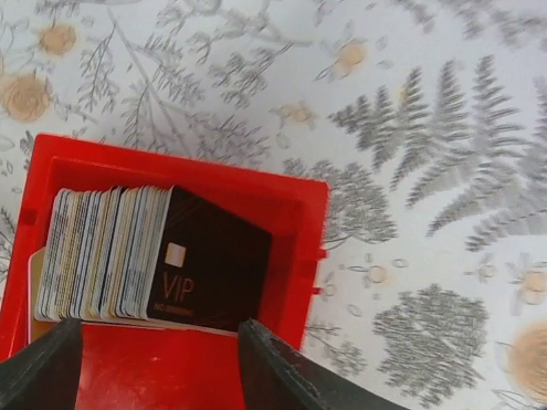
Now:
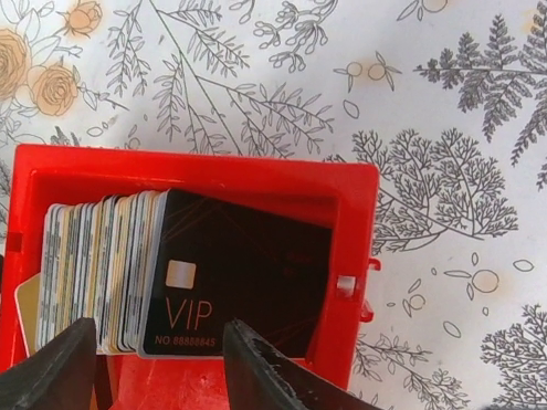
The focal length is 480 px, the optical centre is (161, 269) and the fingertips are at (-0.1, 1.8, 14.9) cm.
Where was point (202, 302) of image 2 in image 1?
[187, 279]
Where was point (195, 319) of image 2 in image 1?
[181, 293]
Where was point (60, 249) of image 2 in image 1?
[67, 227]
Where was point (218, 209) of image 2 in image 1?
[202, 207]
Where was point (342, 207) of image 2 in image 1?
[303, 213]
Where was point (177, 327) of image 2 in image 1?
[169, 298]
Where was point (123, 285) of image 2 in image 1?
[124, 261]
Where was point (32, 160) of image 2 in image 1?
[52, 148]
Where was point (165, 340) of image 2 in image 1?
[160, 307]
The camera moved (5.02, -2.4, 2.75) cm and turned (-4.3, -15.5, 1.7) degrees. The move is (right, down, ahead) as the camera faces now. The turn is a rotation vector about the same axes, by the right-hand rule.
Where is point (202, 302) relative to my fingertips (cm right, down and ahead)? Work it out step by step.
Same point in image 1: (187, 279)
Lens distortion: small
With the camera's turn undone = (187, 279) rotated by (4.3, 15.5, -1.7) degrees = (322, 239)
Shift in x = 322 − 202 = 120 px
Pixels from centre = 322 − 161 = 161 px
Depth = (focal length × move right − pixels from centre × move ahead) / shift = (480 × 5.02 − 161 × 2.75) / 120 = (2409.6 − 442.75) / 120 = 1966.85 / 120 = 16.4 cm
Right of the camera = (x − centre x) × depth / focal length = (202 − 161) × 16.4 / 480 = 1.4 cm
Down from the camera = (y − centre y) × depth / focal length = (302 − 269) × 16.4 / 480 = 1.1 cm
Offset = (right, down, depth) − fingertips = (1.4, 1.1, 16.4) − (-0.1, 1.8, 14.9) = (1.5, -0.7, 1.5) cm
Between the fingers? maybe
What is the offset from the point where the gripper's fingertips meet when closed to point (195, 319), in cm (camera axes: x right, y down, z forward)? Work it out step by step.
Same point in image 1: (181, 293)
Lens distortion: small
With the camera's turn undone = (181, 293) rotated by (4.3, 15.5, -1.7) degrees = (316, 254)
Shift in x = 316 − 195 = 121 px
Pixels from centre = 316 − 161 = 155 px
Depth = (focal length × move right − pixels from centre × move ahead) / shift = (480 × 5.02 − 155 × 2.75) / 121 = (2409.6 − 426.25) / 121 = 1983.35 / 121 = 16.4 cm
Right of the camera = (x − centre x) × depth / focal length = (195 − 161) × 16.4 / 480 = 1.2 cm
Down from the camera = (y − centre y) × depth / focal length = (319 − 269) × 16.4 / 480 = 1.7 cm
Offset = (right, down, depth) − fingertips = (1.2, 1.7, 16.4) − (-0.1, 1.8, 14.9) = (1.3, -0.1, 1.5) cm
Between the fingers? maybe
